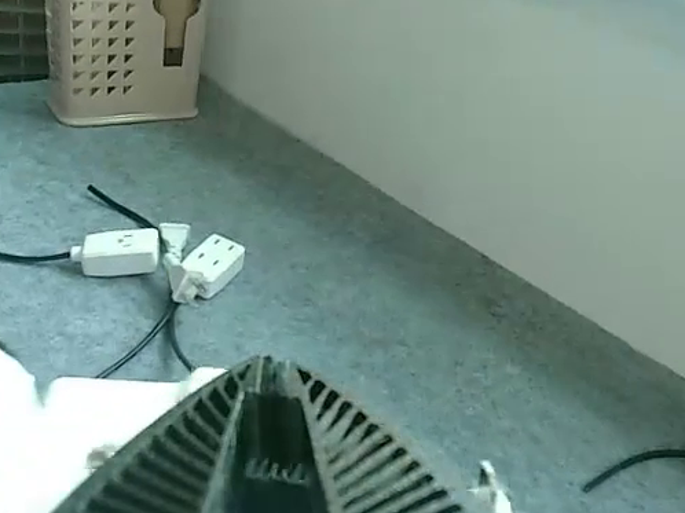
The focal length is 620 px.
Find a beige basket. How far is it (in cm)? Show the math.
Pixel: (127, 22)
Edges: (47, 26), (204, 26)
Size in the image = 204 − 47 = 157 px
Real size ≈ 18.3 cm
Distance from the camera = focal length × real size ÷ size in the image = 620 × 18.3 ÷ 157 = 72.3 cm
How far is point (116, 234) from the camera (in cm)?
54.0
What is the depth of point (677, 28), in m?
0.485
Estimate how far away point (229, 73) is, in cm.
92.3
